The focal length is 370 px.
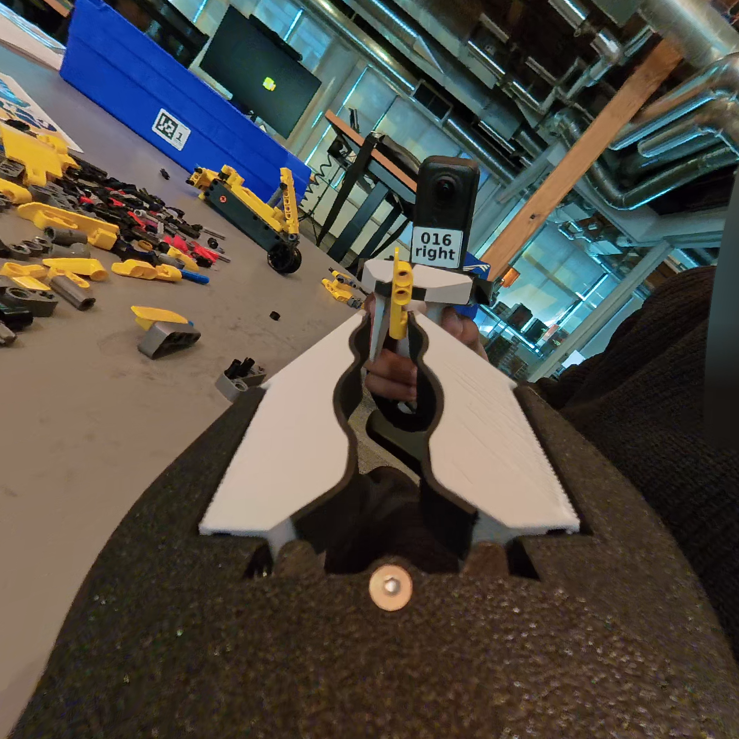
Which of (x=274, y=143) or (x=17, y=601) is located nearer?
(x=17, y=601)

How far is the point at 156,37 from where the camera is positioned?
1.684 m

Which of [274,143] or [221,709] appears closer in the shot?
[221,709]

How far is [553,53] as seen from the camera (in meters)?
3.338

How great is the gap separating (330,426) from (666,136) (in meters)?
3.364

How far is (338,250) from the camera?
1798 mm

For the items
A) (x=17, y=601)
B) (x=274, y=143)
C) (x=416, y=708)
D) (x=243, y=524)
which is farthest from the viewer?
(x=274, y=143)

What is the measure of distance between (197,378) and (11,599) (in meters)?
0.104

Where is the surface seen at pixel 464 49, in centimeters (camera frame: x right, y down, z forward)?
(104.6, -351.4, 380.5)

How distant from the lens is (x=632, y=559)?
5.8 centimetres

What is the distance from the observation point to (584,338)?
3.796m

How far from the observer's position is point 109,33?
0.437 meters

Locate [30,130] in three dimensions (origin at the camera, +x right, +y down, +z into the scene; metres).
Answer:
(-0.250, -0.178, 0.283)

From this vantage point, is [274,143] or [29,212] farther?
[274,143]

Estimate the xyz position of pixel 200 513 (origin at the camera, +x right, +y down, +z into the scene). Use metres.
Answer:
(-0.029, 0.025, 0.069)

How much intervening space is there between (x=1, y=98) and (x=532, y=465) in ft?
1.457

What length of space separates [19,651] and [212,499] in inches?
2.10

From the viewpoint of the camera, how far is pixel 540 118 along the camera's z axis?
389.0 centimetres

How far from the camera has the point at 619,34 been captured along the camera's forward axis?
2337 millimetres

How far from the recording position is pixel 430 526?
77 millimetres

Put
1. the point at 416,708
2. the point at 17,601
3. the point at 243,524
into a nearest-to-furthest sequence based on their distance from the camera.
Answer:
1. the point at 416,708
2. the point at 243,524
3. the point at 17,601

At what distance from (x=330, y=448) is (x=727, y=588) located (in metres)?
0.179

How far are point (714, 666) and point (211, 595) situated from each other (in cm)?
6.9
